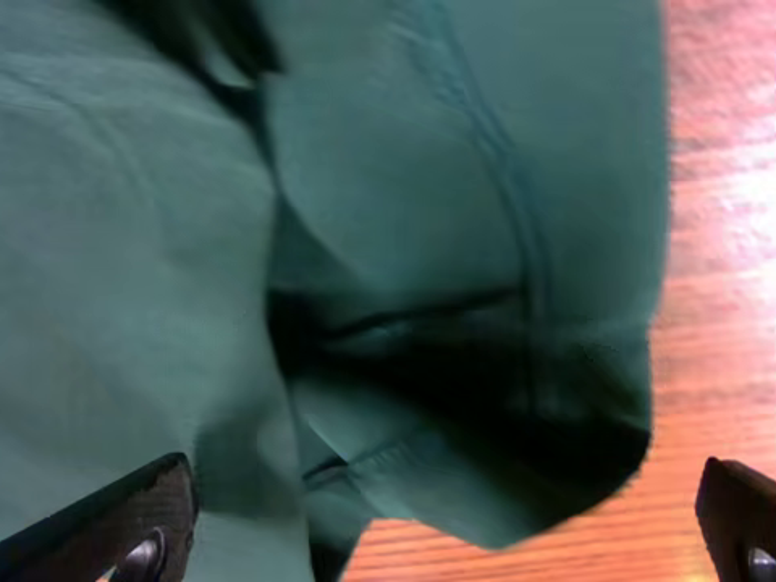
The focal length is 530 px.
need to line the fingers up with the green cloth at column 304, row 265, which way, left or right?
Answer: Left, that's it.
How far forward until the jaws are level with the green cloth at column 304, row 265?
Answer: 18 mm forward.
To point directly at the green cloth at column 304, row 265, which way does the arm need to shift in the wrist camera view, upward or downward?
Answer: Nudge it up.
